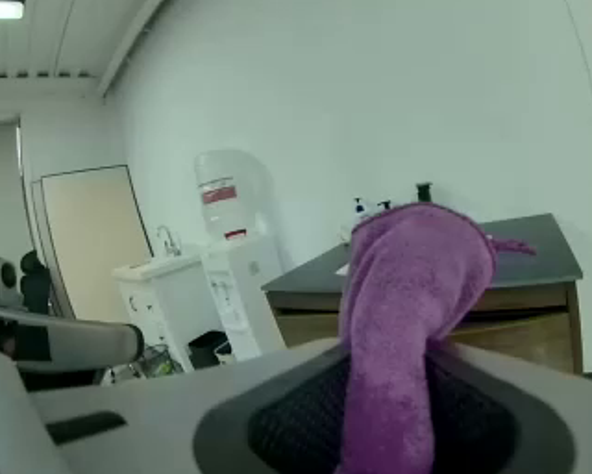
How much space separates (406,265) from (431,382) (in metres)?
0.041

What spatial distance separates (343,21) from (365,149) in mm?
567

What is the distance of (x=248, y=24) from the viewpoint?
1.339 meters

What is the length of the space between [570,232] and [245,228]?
4.711ft

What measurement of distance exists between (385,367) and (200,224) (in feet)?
7.017

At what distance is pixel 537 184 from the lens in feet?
2.145

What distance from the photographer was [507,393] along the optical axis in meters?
0.054

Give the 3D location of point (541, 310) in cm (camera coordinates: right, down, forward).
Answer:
(43.7, 15.4, 38.6)

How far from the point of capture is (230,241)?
4.826ft

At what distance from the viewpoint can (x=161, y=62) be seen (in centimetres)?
208.0

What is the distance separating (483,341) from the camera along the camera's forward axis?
0.459 m

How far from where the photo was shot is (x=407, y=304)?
0.294ft

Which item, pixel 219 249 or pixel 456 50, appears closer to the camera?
pixel 456 50

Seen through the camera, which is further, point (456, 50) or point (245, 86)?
point (245, 86)

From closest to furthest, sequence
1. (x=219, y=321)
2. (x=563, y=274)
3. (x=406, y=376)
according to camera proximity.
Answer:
(x=406, y=376)
(x=563, y=274)
(x=219, y=321)

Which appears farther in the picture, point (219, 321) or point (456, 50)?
point (219, 321)

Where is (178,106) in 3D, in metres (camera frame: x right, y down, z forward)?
(-0.906, -0.918, 1.976)

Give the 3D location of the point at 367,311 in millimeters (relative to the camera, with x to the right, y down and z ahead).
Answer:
(24, 27, 97)

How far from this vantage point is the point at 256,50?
133.7 cm

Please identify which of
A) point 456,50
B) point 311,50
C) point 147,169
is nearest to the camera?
point 456,50

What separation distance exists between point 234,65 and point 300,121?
0.632 meters

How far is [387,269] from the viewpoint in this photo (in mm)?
98

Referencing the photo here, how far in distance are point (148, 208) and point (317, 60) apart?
2.307 meters
